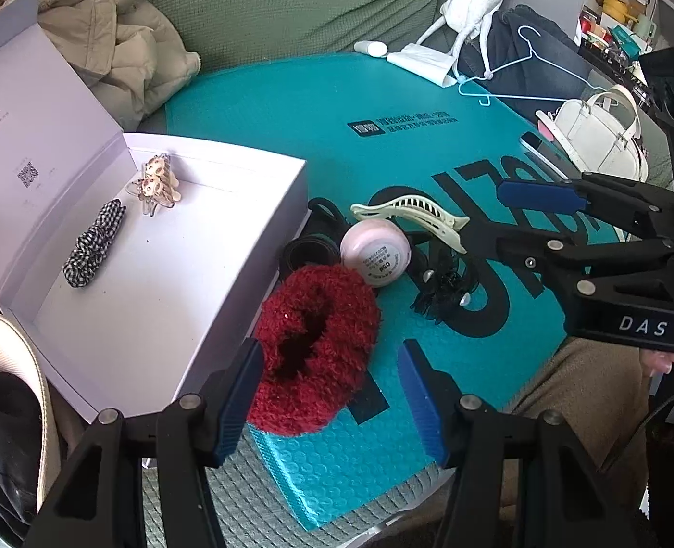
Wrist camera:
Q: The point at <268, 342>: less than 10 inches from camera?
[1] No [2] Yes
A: [2] Yes
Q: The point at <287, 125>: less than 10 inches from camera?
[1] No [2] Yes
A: [1] No
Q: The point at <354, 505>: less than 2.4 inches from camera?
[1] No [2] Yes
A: [1] No
